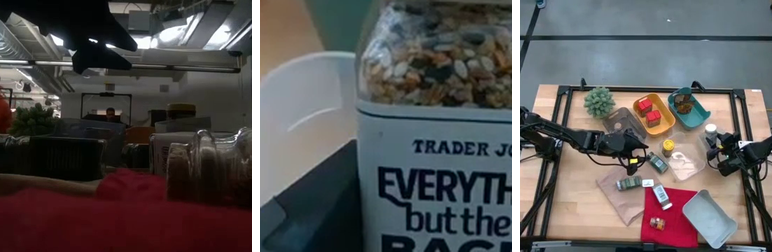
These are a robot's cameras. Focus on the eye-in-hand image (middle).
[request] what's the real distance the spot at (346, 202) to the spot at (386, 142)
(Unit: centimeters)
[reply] 1.1
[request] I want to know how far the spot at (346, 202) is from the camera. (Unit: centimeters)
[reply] 7.6
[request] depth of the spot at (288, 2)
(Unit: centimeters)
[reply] 26.2
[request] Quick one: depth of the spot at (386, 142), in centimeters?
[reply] 7.7
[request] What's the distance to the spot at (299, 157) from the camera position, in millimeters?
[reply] 189
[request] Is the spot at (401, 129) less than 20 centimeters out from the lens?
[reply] yes
